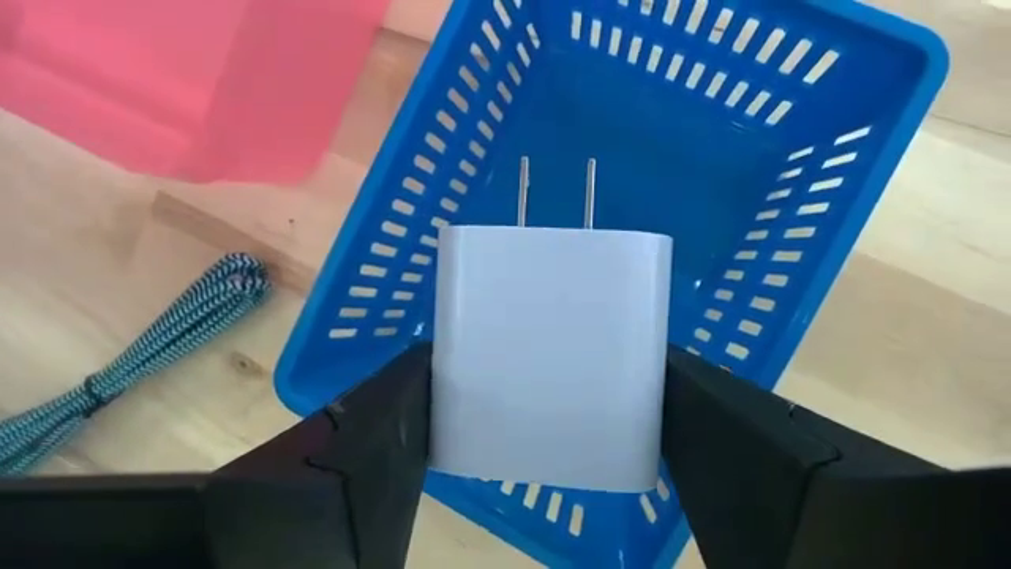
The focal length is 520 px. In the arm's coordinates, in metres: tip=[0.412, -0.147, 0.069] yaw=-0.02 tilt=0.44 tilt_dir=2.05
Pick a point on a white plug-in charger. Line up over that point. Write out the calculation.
White plug-in charger: pixel (553, 294)
Spot straight below the gripper: (552, 368)
Error right in the image ≈ 0.003 m
Error up in the image ≈ 0.015 m
Image right, in the arm's axes = (cos(yaw), sin(yaw)) = (cos(-0.02), sin(-0.02)) = (1.000, -0.020)
Image up, in the arm's axes = (-sin(yaw), cos(yaw)) = (0.020, 1.000)
Move = error right × image right + error up × image up = 0.003 × (1.000, -0.020) + 0.015 × (0.020, 1.000) = (0.003, 0.015) m
New position = tip + move = (0.412, -0.147) + (0.003, 0.015) = (0.415, -0.132) m
Distance to move = √(0.003² + 0.015²) = 0.015 m
Lined up before the move (within 0.02 m)? 0.015 < 0.02, so yes
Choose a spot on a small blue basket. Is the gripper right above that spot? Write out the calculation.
Small blue basket: pixel (743, 105)
Spot straight below the gripper: (552, 368)
Error right in the image ≈ 0.052 m
Error up in the image ≈ 0.076 m
Image right, in the arm's axes = (cos(yaw), sin(yaw)) = (cos(-0.02), sin(-0.02)) = (1.000, -0.020)
Image up, in the arm's axes = (-sin(yaw), cos(yaw)) = (0.020, 1.000)
Move = error right × image right + error up × image up = 0.052 × (1.000, -0.020) + 0.076 × (0.020, 1.000) = (0.054, 0.075) m
New position = tip + move = (0.412, -0.147) + (0.054, 0.075) = (0.466, -0.072) m
Distance to move = √(0.054² + 0.075²) = 0.092 m
Lined up (within 0.02 m)? 0.092 ≥ 0.02, so no
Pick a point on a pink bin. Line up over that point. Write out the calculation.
Pink bin: pixel (195, 87)
Spot straight below the gripper: (552, 368)
Error right in the image ≈ -0.155 m
Error up in the image ≈ 0.099 m
Image right, in the arm's axes = (cos(yaw), sin(yaw)) = (cos(-0.02), sin(-0.02)) = (1.000, -0.020)
Image up, in the arm's axes = (-sin(yaw), cos(yaw)) = (0.020, 1.000)
Move = error right × image right + error up × image up = -0.155 × (1.000, -0.020) + 0.099 × (0.020, 1.000) = (-0.153, 0.102) m
New position = tip + move = (0.412, -0.147) + (-0.153, 0.102) = (0.259, -0.045) m
Distance to move = √((-0.153)² + 0.102²) = 0.184 m
Lined up before the move (within 0.02 m)? 0.184 ≥ 0.02, so no
